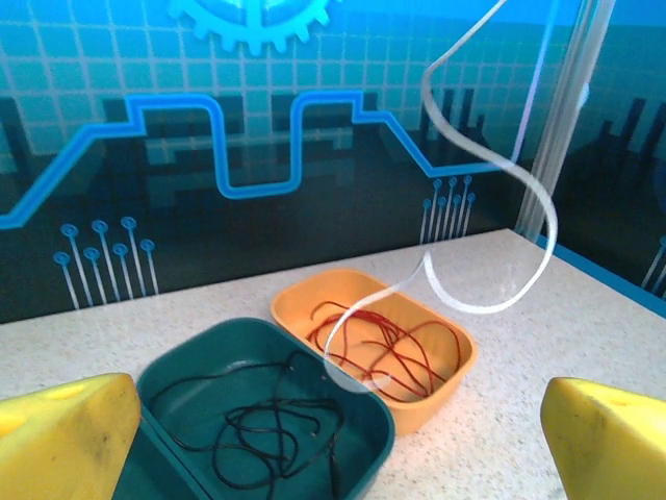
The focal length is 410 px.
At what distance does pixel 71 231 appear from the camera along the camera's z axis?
54.5 cm

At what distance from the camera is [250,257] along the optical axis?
0.676m

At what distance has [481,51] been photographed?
0.682 m

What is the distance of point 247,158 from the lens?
0.600 metres

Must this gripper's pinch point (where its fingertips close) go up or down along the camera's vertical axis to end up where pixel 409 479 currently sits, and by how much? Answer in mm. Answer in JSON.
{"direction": "down", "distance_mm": 190}

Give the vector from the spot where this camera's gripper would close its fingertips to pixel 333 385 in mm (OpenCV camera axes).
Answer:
(-1, 110, 334)

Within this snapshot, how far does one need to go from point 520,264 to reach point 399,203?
260 mm

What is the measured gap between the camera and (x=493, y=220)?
2.904 ft

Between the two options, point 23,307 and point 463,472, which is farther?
point 23,307

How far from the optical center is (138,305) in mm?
605

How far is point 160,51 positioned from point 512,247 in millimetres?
709

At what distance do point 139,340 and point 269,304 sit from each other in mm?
185

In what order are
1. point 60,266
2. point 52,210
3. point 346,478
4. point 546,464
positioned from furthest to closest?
point 60,266
point 52,210
point 546,464
point 346,478

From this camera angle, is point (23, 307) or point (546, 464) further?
point (23, 307)

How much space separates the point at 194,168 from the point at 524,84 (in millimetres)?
614

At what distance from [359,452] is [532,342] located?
31.6cm

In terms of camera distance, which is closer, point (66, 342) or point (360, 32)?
point (66, 342)

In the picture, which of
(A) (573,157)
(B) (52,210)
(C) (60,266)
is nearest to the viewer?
(B) (52,210)

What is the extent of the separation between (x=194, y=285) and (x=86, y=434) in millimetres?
608

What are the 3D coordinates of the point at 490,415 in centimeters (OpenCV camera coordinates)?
(18.1, 19.0, 46.2)

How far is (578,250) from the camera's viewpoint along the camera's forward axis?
83.2 cm

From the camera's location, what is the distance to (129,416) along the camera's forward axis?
91 millimetres

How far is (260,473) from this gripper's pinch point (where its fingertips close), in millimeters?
351

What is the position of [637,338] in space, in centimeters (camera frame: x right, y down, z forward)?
(45.0, 13.1, 59.2)

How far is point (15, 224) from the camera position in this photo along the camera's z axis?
513 millimetres

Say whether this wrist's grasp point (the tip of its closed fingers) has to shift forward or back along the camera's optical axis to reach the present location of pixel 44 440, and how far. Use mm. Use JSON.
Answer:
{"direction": "back", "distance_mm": 27}

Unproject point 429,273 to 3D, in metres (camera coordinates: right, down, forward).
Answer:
(0.172, 0.043, 0.726)
